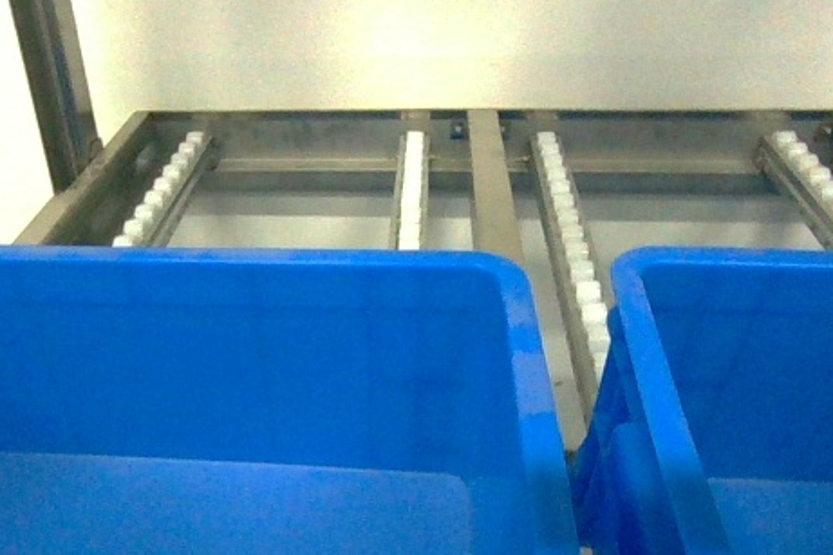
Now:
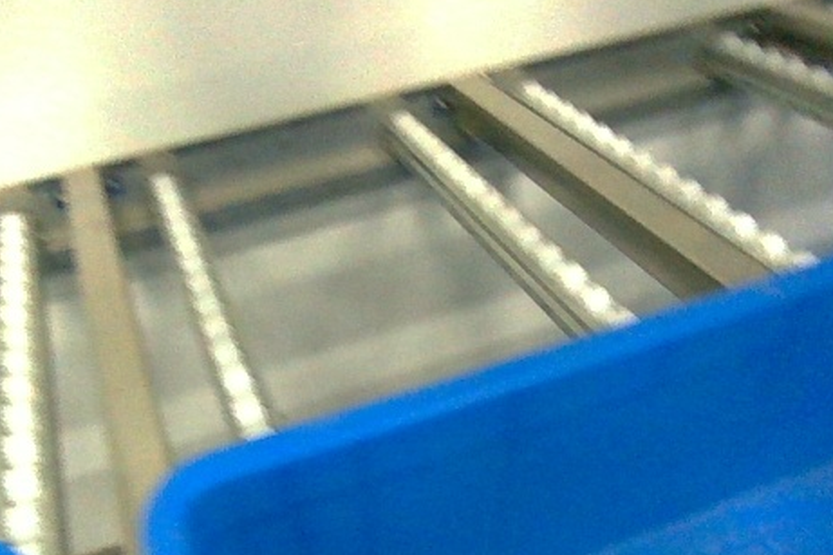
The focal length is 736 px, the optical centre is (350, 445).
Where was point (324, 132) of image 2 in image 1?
[701, 131]
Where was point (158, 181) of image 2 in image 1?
[542, 135]
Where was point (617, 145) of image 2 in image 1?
out of view
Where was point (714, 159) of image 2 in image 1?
out of view
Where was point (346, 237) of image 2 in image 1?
[681, 234]
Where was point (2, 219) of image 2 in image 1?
[409, 134]
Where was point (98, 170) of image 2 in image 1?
[498, 113]
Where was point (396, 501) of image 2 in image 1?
[770, 343]
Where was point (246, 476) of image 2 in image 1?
[686, 267]
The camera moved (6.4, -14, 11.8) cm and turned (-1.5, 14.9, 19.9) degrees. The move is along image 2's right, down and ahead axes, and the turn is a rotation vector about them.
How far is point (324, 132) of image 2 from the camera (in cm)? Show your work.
Match in image 1: (701, 131)
Lens distortion: small
With the camera's turn undone = (701, 131) rotated by (1.5, -14.9, -19.9) degrees = (374, 65)
Parallax in y = 65 - 132 = -67 px
Pixels from centre = 65 - 445 = -380 px
Depth = (focal length · move down - pixels from centre · move ahead) / parallax = (736 · (-14) - (-380) · 11.8) / (-67) = (-10304 - (-4484)) / (-67) = -5820 / (-67) = 86.9 cm
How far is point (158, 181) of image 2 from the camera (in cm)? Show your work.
Match in image 1: (542, 135)
Lens distortion: small
With the camera's turn undone = (542, 135) rotated by (1.5, -14.9, -19.9) degrees = (232, 103)
Parallax in y = 103 - 181 = -78 px
Pixels from centre = 103 - 445 = -342 px
Depth = (focal length · move down - pixels from centre · move ahead) / parallax = (736 · (-14) - (-342) · 11.8) / (-78) = (-10304 - (-4035.6)) / (-78) = -6268.4 / (-78) = 80.4 cm
